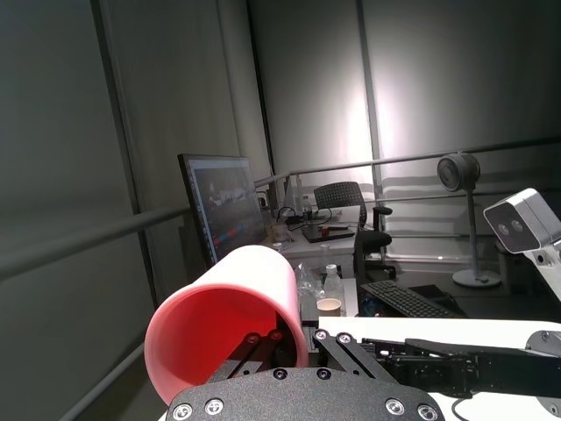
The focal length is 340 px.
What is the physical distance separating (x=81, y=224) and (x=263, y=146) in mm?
2275

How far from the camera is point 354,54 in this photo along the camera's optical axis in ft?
9.389

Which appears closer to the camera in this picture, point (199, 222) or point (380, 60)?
point (199, 222)

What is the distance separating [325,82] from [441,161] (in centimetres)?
117.5

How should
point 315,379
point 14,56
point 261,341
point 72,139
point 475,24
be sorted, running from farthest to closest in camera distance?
1. point 475,24
2. point 72,139
3. point 14,56
4. point 261,341
5. point 315,379

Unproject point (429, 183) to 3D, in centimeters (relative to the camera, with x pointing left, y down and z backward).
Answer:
(-128.3, -22.1, -289.9)

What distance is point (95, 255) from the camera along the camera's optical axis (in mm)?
1077

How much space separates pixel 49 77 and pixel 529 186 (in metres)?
3.096

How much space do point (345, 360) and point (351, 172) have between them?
3035mm

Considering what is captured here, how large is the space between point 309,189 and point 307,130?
0.549 meters

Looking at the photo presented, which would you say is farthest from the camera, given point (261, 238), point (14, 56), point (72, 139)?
point (261, 238)

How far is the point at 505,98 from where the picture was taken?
8.422ft

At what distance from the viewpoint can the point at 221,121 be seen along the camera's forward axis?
2.239 metres

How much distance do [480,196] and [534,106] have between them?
74.1 centimetres

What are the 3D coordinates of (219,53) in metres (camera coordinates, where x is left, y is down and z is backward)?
(0.393, -1.058, -2.321)

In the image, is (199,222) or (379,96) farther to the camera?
(379,96)

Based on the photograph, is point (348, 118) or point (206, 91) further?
point (348, 118)

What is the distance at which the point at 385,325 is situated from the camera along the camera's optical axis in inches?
25.98

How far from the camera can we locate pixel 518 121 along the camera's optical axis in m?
2.571

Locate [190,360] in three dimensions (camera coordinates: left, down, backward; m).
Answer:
(0.046, 0.080, -0.181)

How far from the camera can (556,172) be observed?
2.559 m

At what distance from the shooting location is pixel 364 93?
2.898m

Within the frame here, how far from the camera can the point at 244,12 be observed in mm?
2999
